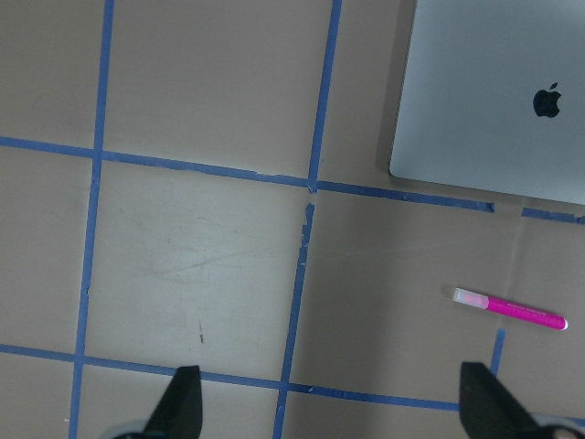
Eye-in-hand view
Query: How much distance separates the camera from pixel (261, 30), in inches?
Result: 18.0 inches
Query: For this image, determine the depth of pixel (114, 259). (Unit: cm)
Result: 48.5 centimetres
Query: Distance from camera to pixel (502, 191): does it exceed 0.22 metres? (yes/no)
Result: Yes
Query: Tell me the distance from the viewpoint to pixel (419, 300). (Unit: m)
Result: 0.489 metres
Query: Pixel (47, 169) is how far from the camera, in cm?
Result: 47.4 centimetres
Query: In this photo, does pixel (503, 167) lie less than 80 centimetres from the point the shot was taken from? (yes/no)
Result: Yes
